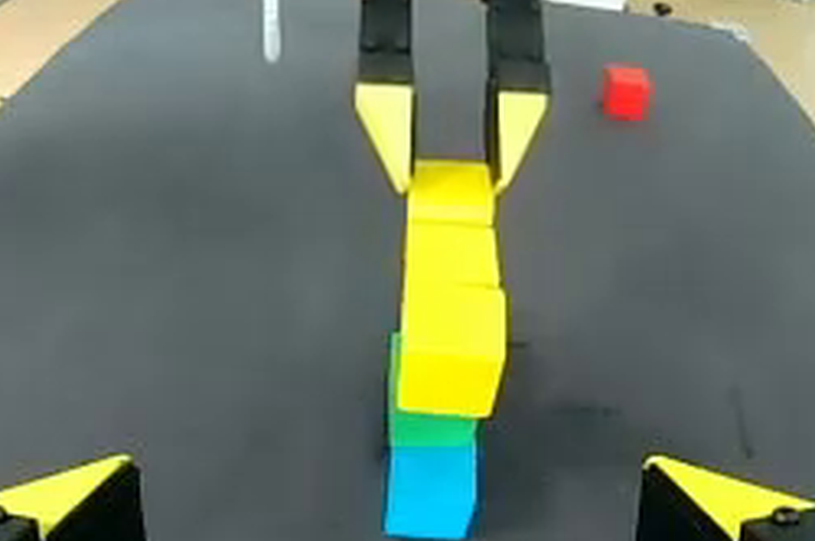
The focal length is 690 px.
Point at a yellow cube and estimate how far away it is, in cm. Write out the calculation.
Location: (454, 334)
Edge pixels: (446, 416), (457, 289)
Size in the image = √((457 - 446)² + (416 - 289)²) = 127 px
Actual size ≈ 4.0 cm
Depth = focal length · actual size / size in the image = 690 · 4.0 / 127 = 21.7 cm
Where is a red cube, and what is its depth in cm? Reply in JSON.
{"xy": [630, 86], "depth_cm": 49.3}
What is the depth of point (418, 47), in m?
0.58
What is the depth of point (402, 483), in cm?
22.7
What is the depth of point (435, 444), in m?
0.23
